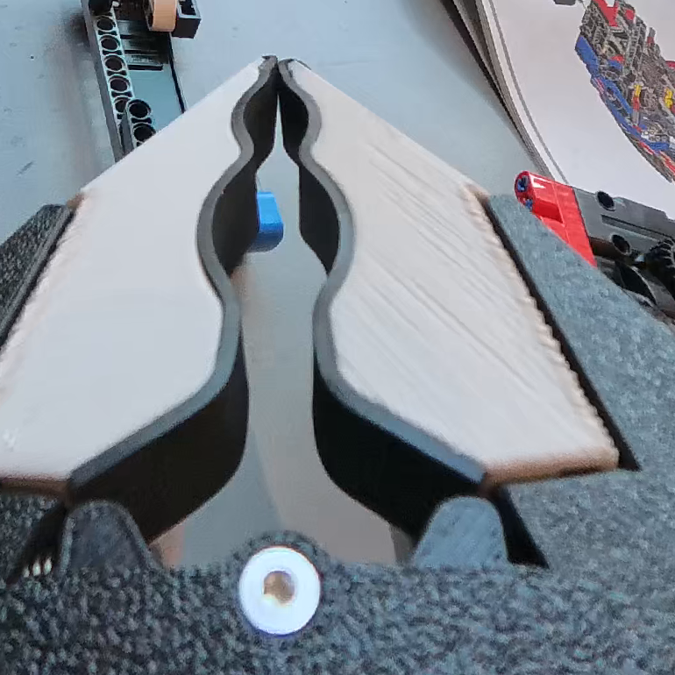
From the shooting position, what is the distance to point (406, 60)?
287 mm

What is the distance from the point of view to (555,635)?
0.06m

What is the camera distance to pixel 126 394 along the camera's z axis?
2.88 inches

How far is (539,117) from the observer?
305 millimetres

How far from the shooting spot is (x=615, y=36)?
347 millimetres

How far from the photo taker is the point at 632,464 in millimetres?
73
